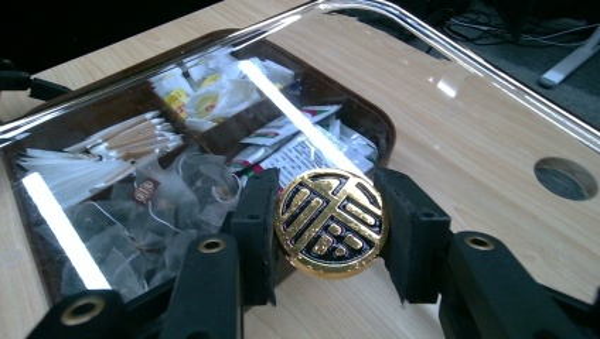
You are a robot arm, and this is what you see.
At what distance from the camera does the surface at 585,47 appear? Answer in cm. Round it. 149 centimetres
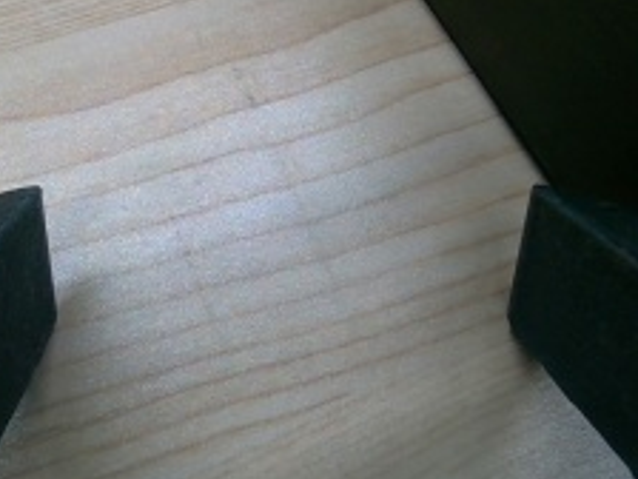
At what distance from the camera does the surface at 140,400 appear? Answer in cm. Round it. 9 centimetres
